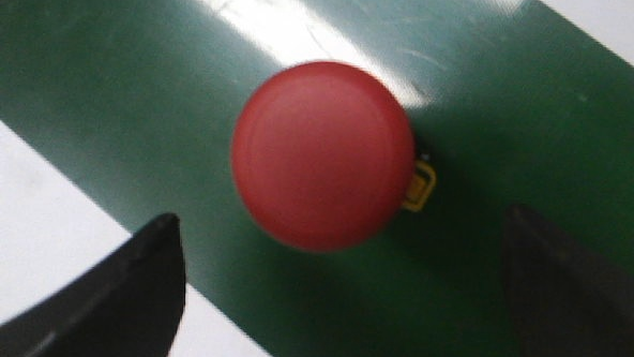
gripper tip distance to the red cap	0.9 inches.
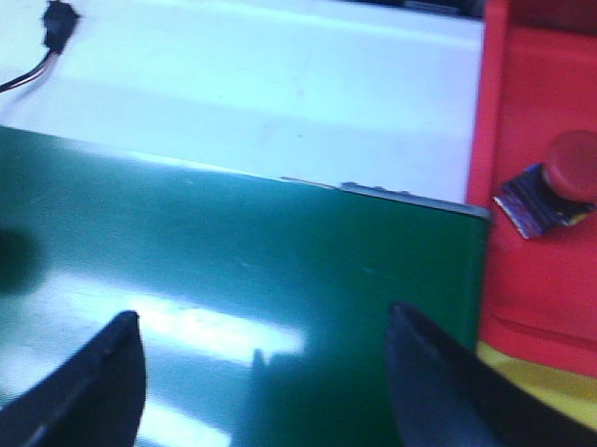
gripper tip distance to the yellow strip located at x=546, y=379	9.6 inches.
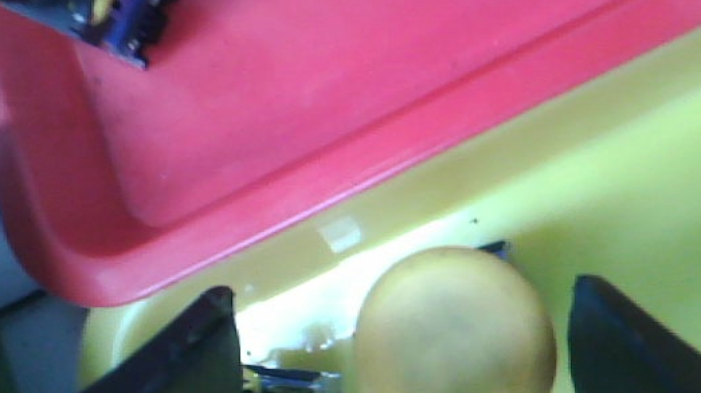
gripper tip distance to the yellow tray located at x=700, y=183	4.4 inches.
